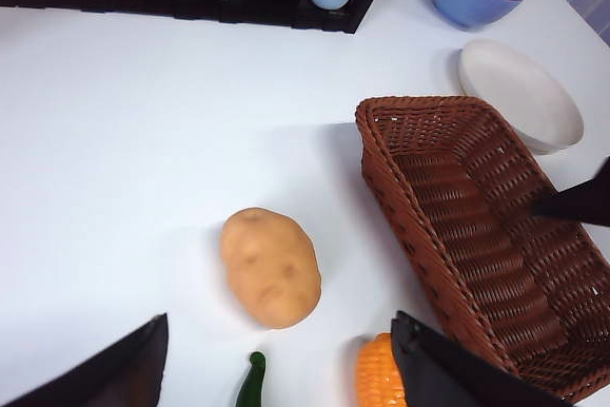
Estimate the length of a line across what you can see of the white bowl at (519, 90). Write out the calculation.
True span ≈ 19.9 cm
Opposite edges: (462, 48), (577, 143)
Span in pixels = √((577 − 462)² + (143 − 48)²) = 149 px
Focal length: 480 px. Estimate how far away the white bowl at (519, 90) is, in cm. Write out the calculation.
Depth = focal length × true span / span in pixels = 480 × 19.9 / 149 = 64.1 cm
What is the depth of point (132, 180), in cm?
38.8
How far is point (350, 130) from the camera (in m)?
0.520
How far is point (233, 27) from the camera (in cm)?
54.1
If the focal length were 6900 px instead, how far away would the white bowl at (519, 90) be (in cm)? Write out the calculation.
Depth = focal length × true span / span in pixels = 6900 × 19.9 / 149 = 921.5 cm
